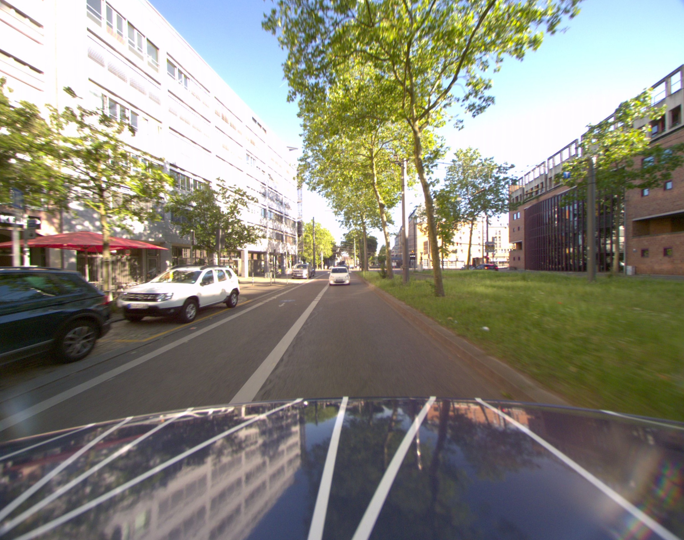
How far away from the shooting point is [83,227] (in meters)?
16.7

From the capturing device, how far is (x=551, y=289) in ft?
41.8

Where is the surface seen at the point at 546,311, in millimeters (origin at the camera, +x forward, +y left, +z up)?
(5543, -4442, -906)

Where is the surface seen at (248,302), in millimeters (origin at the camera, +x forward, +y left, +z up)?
(12515, 4479, -1545)

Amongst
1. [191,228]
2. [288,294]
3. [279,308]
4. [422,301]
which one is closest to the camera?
[422,301]

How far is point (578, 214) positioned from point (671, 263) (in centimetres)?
1238

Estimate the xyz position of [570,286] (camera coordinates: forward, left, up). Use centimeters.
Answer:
(1410, -1262, -90)

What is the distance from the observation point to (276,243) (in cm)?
4291

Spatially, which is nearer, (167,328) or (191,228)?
(167,328)

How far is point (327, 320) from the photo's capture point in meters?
7.97

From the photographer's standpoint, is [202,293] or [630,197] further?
[630,197]

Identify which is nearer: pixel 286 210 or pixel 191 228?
pixel 191 228

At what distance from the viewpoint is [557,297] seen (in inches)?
430

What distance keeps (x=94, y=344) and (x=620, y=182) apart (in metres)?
24.1

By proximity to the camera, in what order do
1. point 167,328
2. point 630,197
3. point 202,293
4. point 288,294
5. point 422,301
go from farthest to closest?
point 630,197
point 288,294
point 422,301
point 202,293
point 167,328

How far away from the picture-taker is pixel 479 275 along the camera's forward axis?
75.7 feet

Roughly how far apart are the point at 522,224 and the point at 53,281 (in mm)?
67419

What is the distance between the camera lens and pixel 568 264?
3642 centimetres

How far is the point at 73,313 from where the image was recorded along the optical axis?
14.8 ft

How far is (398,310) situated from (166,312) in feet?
22.0

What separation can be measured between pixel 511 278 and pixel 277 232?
113ft

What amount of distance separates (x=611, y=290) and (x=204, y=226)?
26.4 meters

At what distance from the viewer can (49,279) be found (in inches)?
176
